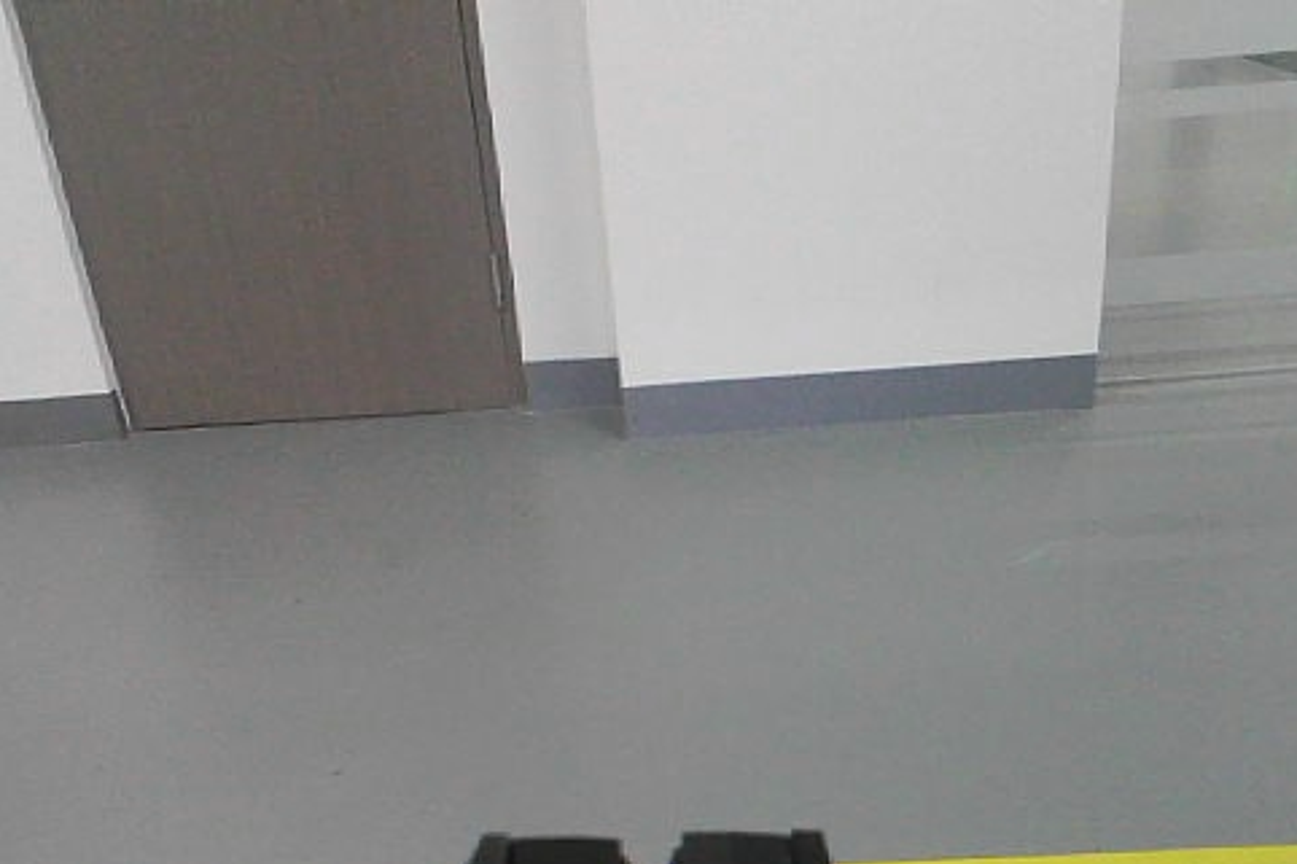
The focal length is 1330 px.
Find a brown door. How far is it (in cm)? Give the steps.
Pixel: (283, 203)
Opposite edges: (72, 216), (499, 191)
Apparent size = √((499 - 72)² + (216 - 191)²) = 428 px
Actual size ≈ 89.4 cm
Distance from the camera = focal length × actual size / apparent size = 1330 × 89.4 / 428 = 277.8 cm
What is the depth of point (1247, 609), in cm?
188.1
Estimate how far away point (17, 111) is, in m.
2.70
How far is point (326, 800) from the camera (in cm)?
167.3
